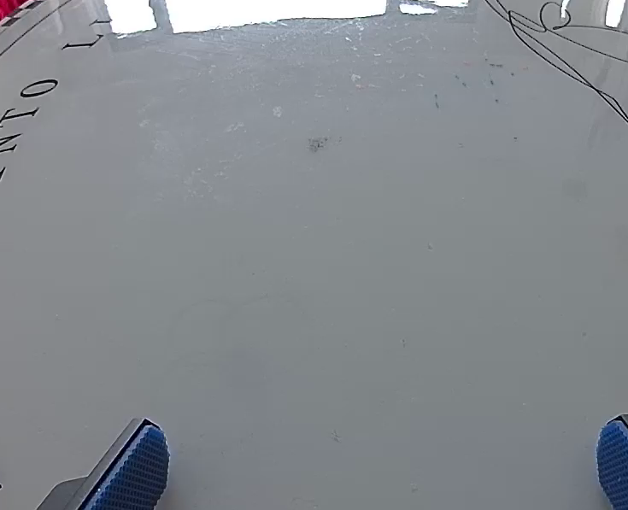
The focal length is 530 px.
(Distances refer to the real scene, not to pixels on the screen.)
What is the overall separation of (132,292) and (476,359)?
0.097 meters

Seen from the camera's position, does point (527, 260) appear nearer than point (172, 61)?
Yes

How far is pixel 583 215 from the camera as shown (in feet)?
0.477

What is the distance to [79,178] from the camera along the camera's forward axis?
0.183 meters

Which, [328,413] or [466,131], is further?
[466,131]

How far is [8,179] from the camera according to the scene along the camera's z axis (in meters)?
0.192

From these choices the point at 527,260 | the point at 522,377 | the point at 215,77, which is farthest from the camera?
the point at 215,77

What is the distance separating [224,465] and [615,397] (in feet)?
0.312

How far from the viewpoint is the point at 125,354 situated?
135 mm

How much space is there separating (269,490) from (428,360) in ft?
0.160

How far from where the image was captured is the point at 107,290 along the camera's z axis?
0.488 feet

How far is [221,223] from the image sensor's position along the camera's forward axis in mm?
159

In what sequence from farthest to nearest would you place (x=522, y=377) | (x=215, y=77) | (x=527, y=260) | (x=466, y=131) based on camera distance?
(x=215, y=77)
(x=466, y=131)
(x=527, y=260)
(x=522, y=377)

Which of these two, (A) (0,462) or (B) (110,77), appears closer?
(A) (0,462)

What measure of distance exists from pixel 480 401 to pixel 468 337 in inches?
0.68

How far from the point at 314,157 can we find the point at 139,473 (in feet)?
0.371

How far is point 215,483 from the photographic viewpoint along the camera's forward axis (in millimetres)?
111

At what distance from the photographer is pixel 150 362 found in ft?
0.435

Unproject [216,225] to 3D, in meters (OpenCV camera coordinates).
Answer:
(-0.030, -0.009, 0.159)

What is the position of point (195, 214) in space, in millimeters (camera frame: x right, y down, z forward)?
(-37, -13, 163)

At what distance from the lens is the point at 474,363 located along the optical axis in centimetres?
12.1

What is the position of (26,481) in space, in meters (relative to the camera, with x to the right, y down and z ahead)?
(-0.077, 0.056, 0.114)

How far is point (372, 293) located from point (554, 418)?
5.6 cm
